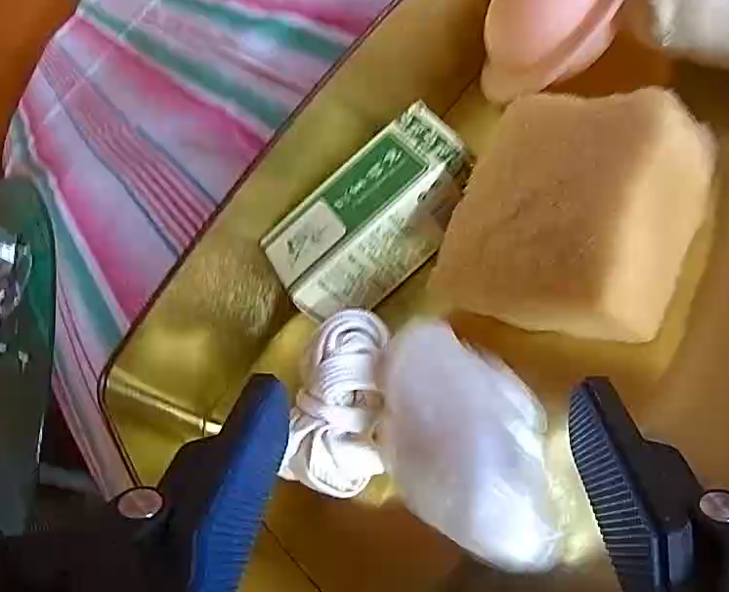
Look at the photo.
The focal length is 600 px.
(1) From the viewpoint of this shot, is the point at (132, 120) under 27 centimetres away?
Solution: No.
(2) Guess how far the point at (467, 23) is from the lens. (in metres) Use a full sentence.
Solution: The point at (467, 23) lies at roughly 0.203 metres from the camera.
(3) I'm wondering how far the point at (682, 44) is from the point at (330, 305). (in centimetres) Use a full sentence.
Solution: The point at (330, 305) and the point at (682, 44) are 13.0 centimetres apart.
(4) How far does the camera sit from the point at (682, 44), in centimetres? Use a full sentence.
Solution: In this image, the depth of the point at (682, 44) is roughly 13.9 centimetres.
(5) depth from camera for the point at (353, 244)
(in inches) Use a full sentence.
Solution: The point at (353, 244) sits 6.9 inches from the camera.
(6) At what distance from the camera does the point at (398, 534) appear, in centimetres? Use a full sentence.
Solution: The distance from the camera to the point at (398, 534) is 16.7 centimetres.
